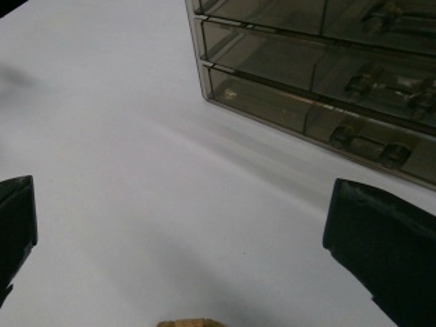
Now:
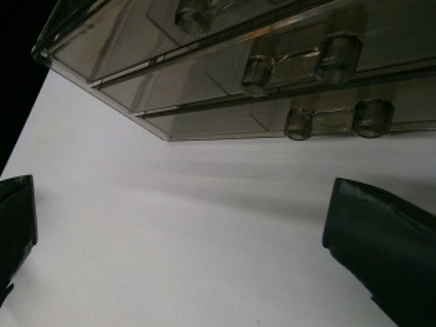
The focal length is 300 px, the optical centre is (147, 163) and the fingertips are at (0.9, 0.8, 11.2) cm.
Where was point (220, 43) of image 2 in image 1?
[364, 51]
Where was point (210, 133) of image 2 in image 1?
[254, 112]
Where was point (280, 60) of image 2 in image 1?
[380, 86]
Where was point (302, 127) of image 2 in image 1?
[345, 140]
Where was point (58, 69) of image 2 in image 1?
out of view
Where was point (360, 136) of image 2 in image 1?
[381, 164]
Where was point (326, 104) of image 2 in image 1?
[367, 132]
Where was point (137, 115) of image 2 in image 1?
[206, 64]
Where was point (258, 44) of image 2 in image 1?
[371, 68]
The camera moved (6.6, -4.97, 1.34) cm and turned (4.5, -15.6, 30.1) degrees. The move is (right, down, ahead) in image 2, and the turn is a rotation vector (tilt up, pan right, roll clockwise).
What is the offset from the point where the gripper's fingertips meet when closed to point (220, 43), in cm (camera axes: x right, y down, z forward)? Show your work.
In image 1: (364, 51)
Lens distortion: small
Without the rotation = (364, 51) rotated by (-4.5, 15.6, -30.1) degrees = (395, -80)
Parallax in x = 395 − 220 = 175 px
Pixels from centre = 395 − 147 = 248 px
Depth = (focal length × move right − pixels from centre × move ahead) ÷ parallax = (300 × 6.6 − 248 × 1.34) ÷ 175 = (1980 − 332.32) ÷ 175 = 1647.68 ÷ 175 = 9.4 cm
Right of the camera = (x − centre x) × depth ÷ focal length = (220 − 147) × 9.4 ÷ 300 = 2.3 cm
Down from the camera = (y − centre y) × depth ÷ focal length = (43 − 163) × 9.4 ÷ 300 = -3.8 cm
From the fingertips = (right, down, depth) − fingertips = (2.3, -3.8, 9.4) − (0.9, 0.8, 11.2) = (1.4, -4.6, -1.8) cm
Is that point where the fingertips would close? no
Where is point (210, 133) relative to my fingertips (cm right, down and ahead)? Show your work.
In image 1: (254, 112)
Lens distortion: small
Without the rotation = (254, 112) rotated by (-4.5, 15.6, -30.1) degrees = (310, 56)
Parallax in x = 310 − 210 = 100 px
Pixels from centre = 310 − 147 = 163 px
Depth = (focal length × move right − pixels from centre × move ahead) ÷ parallax = (300 × 6.6 − 163 × 1.34) ÷ 100 = (1980 − 218.42) ÷ 100 = 1761.58 ÷ 100 = 17.6 cm
Right of the camera = (x − centre x) × depth ÷ focal length = (210 − 147) × 17.6 ÷ 300 = 3.7 cm
Down from the camera = (y − centre y) × depth ÷ focal length = (133 − 163) × 17.6 ÷ 300 = -1.8 cm
From the fingertips = (right, down, depth) − fingertips = (3.7, -1.8, 17.6) − (0.9, 0.8, 11.2) = (2.8, -2.6, 6.4) cm
Is that point where the fingertips would close? no
